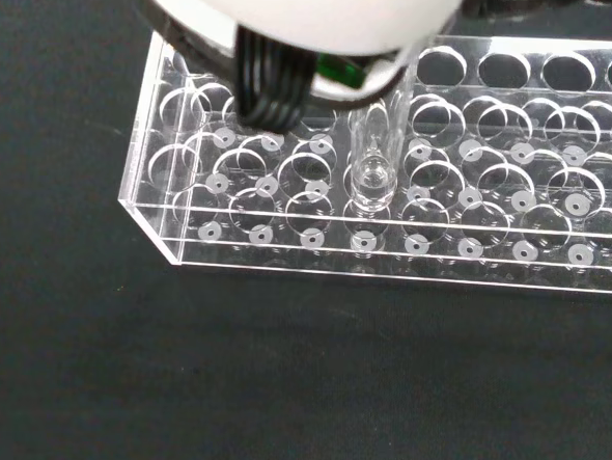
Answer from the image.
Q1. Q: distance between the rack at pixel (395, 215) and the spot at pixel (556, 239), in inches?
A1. approx 2.8 inches

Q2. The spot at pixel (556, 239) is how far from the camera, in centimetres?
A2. Approximately 28.1 centimetres.

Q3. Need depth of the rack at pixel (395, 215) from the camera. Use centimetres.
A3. 28.7 centimetres from the camera.

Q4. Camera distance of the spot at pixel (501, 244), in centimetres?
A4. About 28.3 centimetres from the camera.

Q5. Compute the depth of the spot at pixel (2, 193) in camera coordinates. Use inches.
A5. About 12.1 inches from the camera.

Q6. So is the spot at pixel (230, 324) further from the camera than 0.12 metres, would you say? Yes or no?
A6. yes

